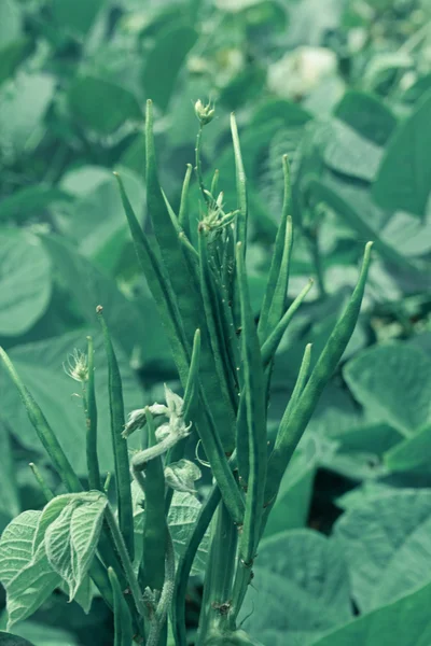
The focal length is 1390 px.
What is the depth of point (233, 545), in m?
0.461
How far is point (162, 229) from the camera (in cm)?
45.5
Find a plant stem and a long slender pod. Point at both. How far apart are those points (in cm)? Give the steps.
Plant stem: at (219, 575), depth: about 46.1 cm
Long slender pod: at (252, 439), depth: about 44.0 cm
Difference in the image plane: about 4.8 cm
Depth difference = 46.1 - 44.0 = 2.1 cm
Distance = sqrt(difference in the image plane^2 + depth difference^2) = sqrt(4.8^2 + 2.1^2) = 5.2 cm
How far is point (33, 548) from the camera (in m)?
0.449
